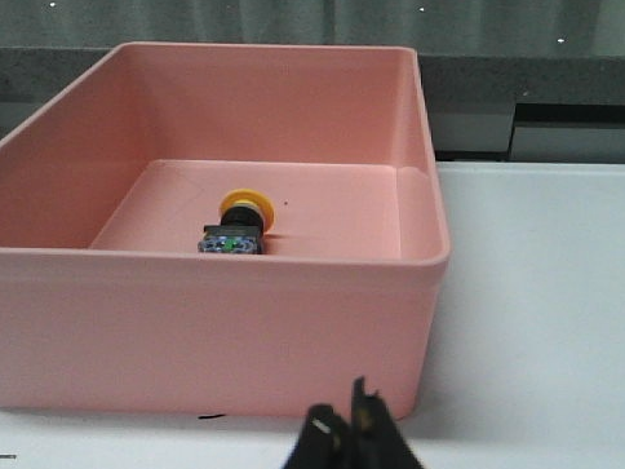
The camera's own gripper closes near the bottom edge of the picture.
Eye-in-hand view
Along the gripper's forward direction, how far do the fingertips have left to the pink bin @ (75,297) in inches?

6.2 in

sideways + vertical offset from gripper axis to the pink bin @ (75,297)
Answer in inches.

Left 4.6 in, down 1.4 in

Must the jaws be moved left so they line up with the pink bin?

Yes

